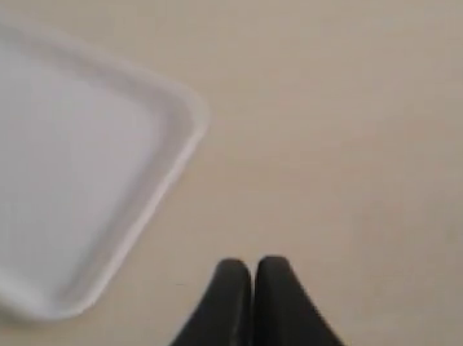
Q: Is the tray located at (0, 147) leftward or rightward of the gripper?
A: left
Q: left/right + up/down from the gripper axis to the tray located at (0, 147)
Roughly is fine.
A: left: 0.18m; down: 0.10m
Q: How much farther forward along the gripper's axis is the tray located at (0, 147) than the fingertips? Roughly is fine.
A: around 0.32m
